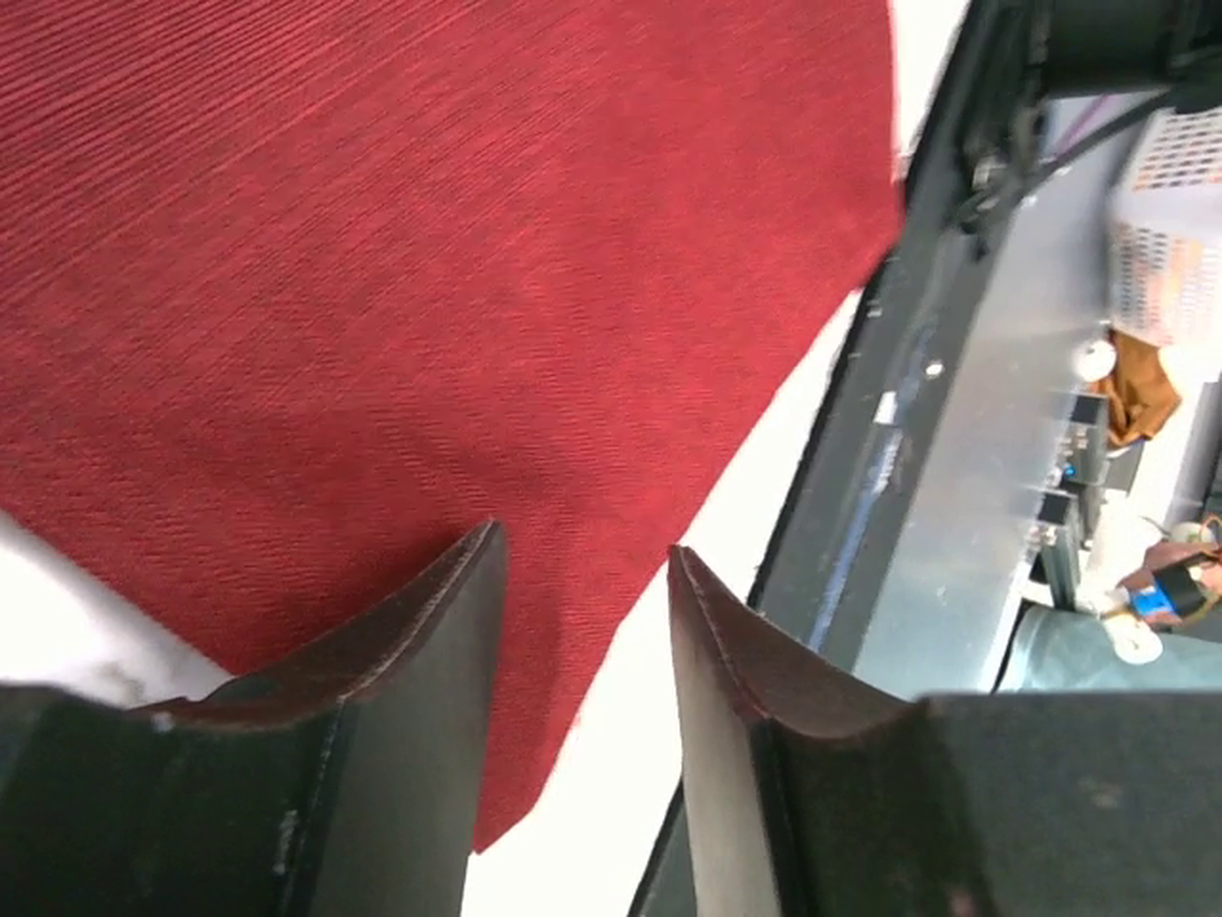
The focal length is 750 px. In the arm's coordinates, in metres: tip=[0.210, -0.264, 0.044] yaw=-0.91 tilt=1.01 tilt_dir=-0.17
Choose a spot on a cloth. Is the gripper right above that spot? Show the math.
Cloth: pixel (371, 276)
Spot straight below the gripper: (502, 534)
Offset right in the picture ~ -0.027 m
Offset up in the picture ~ 0.055 m
Picture right, in the arm's axes = (cos(yaw), sin(yaw)) = (cos(-0.91), sin(-0.91)) = (0.614, -0.790)
Picture up, in the arm's axes = (-sin(yaw), cos(yaw)) = (0.790, 0.614)
Move = offset right * picture right + offset up * picture up = -0.027 * (0.614, -0.790) + 0.055 * (0.790, 0.614) = (0.027, 0.055) m
Target = tip + move = (0.210, -0.264) + (0.027, 0.055) = (0.237, -0.209) m
Distance to move = sqrt(0.027**2 + 0.055**2) = 0.061 m
Lined up (within 0.02 m)? 0.061 >= 0.02, so no
